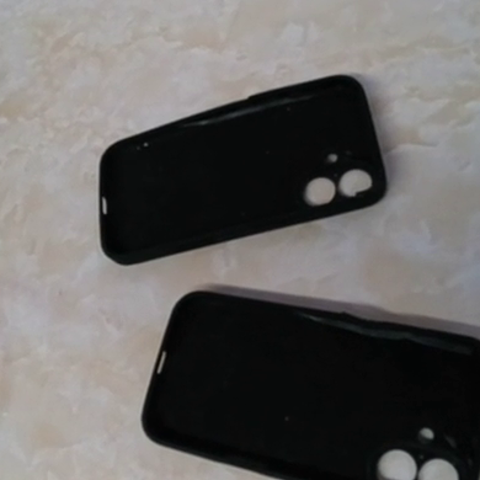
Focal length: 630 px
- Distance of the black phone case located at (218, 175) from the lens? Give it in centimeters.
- 32.9 cm
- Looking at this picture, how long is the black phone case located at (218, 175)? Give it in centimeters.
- 15.3 cm
